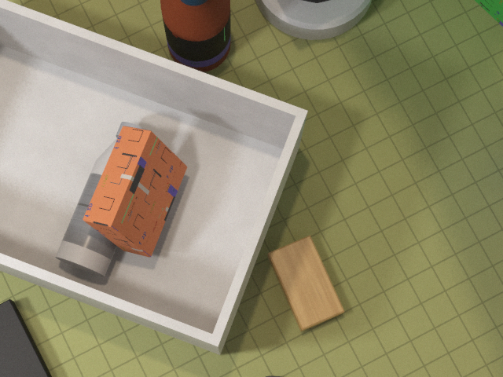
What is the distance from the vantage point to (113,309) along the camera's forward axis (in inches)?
33.40

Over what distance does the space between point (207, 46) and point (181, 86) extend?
50mm

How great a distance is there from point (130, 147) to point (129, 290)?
0.137 metres

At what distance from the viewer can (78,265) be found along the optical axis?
90.1 cm

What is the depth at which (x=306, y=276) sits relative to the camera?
0.923 m

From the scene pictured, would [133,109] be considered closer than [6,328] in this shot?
No

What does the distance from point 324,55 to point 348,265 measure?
0.197 m

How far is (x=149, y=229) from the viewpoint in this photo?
899 mm

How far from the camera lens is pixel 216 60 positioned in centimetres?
96.3

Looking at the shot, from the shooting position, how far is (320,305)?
0.918 meters

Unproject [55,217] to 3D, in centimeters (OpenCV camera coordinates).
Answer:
(-17.5, 2.6, 94.9)

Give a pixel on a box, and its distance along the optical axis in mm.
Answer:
(136, 192), 873 mm

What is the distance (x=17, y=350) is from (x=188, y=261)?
0.165 metres

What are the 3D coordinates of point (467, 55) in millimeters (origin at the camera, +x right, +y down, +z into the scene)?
(200, -124, 989)

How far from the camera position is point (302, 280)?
0.923 m

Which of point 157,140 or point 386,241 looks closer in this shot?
point 157,140

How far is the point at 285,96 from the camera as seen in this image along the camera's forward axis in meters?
0.978
